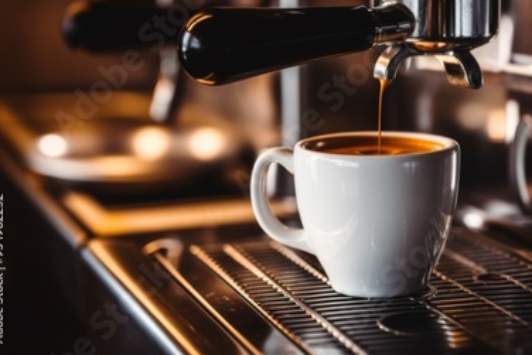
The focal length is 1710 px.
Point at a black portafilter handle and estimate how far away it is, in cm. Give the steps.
Position in the image: (283, 38)
Endpoints: (178, 53), (413, 19)
Size in the image = √((413 - 178)² + (53 - 19)²) = 237 px
Physical size ≈ 9.3 cm
Distance = focal length · physical size / size in the image = 1710 · 9.3 / 237 = 67.1 cm
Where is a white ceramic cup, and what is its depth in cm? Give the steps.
Position in the image: (367, 210)
Endpoints: (252, 193), (450, 224)
Size in the image = √((450 - 252)² + (224 - 193)²) = 200 px
Physical size ≈ 8.5 cm
Distance = focal length · physical size / size in the image = 1710 · 8.5 / 200 = 72.7 cm
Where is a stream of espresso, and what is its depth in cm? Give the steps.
Position in the image: (379, 111)
Endpoints: (378, 153), (382, 78)
Size in the image = √((382 - 378)² + (153 - 78)²) = 75 px
Physical size ≈ 3.2 cm
Distance = focal length · physical size / size in the image = 1710 · 3.2 / 75 = 73.0 cm
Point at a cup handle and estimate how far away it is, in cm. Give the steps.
Position in the image: (263, 200)
Endpoints: (263, 152), (285, 243)
Size in the image = √((285 - 263)² + (243 - 152)²) = 94 px
Physical size ≈ 4.2 cm
Distance = focal length · physical size / size in the image = 1710 · 4.2 / 94 = 76.4 cm
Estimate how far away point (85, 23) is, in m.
0.857
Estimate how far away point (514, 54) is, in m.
0.814
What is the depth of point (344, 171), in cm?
71.6
